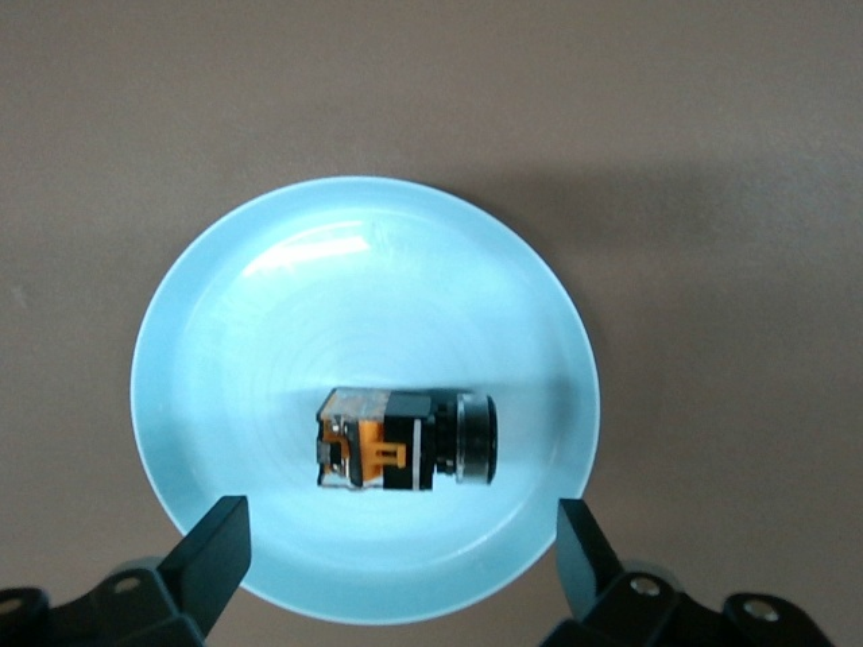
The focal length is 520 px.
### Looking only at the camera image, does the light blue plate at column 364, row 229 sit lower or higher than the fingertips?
higher

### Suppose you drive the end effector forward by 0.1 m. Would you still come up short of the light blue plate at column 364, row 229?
no

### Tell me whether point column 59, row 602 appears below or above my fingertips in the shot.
below

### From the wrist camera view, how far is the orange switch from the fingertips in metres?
0.032 m

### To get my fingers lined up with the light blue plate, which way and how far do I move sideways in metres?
0.017 m to the left

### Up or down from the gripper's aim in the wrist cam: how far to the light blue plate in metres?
0.097 m up

